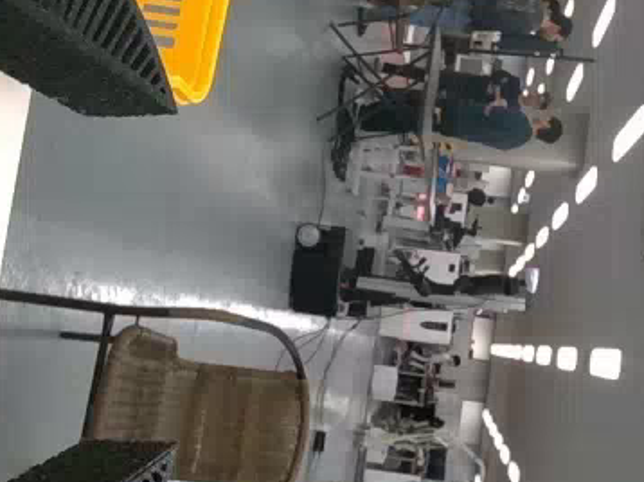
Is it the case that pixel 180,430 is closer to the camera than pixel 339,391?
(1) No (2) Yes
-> 2
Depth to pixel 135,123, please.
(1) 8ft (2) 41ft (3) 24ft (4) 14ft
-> 1
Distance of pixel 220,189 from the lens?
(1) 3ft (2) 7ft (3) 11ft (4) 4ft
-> 3
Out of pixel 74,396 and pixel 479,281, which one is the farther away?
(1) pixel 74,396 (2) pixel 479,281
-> 2
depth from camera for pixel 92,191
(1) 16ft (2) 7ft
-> 2
